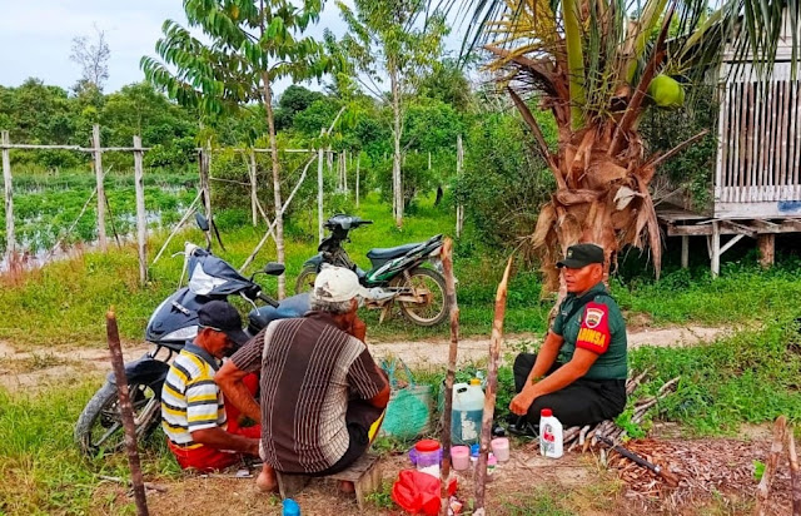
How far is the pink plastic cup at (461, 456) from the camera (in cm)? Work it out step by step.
Opposite edges: (460, 445), (460, 471)
Physical span ≈ 15.0 cm
Span in the image = 471 − 445 = 26 px
Focal length ≈ 660 px
Depth = focal length × physical span ÷ span in the image = 660 × 15.0 ÷ 26 = 380.8 cm
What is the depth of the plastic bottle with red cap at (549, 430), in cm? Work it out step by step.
Opposite edges: (549, 408), (549, 458)
Physical span ≈ 30.0 cm
Span in the image = 458 − 408 = 50 px
Depth = focal length × physical span ÷ span in the image = 660 × 30.0 ÷ 50 = 396.0 cm
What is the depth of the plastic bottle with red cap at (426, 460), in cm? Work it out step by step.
Opposite edges: (431, 438), (431, 475)
Physical span ≈ 21.2 cm
Span in the image = 475 − 438 = 37 px
Depth = focal length × physical span ÷ span in the image = 660 × 21.2 ÷ 37 = 378.2 cm
